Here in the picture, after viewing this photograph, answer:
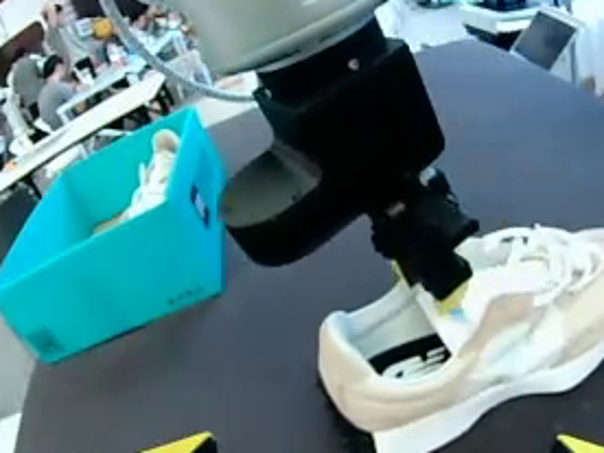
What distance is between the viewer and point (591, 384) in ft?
0.962

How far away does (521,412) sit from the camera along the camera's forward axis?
30.2 centimetres

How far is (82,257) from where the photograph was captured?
49.6cm

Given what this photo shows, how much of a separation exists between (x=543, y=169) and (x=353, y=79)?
444 mm

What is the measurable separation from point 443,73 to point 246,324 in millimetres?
687

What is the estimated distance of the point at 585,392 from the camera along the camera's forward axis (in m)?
0.291

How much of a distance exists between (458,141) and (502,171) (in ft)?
0.381

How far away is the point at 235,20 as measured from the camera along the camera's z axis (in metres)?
0.161

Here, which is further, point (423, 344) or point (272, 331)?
point (272, 331)

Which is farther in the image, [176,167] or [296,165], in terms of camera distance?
[176,167]

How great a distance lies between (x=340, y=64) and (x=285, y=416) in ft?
1.009

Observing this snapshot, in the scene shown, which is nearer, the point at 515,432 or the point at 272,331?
the point at 515,432

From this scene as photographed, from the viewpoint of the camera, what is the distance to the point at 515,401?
0.312 metres

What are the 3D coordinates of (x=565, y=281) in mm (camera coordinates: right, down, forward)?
(177, 35, 274)

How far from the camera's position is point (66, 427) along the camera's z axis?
1.533 feet

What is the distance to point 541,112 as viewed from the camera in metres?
0.650

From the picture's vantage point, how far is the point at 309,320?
0.469 m

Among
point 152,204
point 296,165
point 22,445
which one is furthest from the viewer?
point 152,204

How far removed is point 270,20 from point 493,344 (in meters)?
0.225

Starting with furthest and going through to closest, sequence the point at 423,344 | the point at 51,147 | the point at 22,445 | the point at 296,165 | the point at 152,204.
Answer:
the point at 51,147
the point at 152,204
the point at 22,445
the point at 423,344
the point at 296,165

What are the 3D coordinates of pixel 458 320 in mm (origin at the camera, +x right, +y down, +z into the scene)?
(104, 63, 293)

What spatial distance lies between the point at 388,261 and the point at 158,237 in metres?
0.257

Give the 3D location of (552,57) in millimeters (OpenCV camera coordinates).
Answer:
(729, -531, 1187)
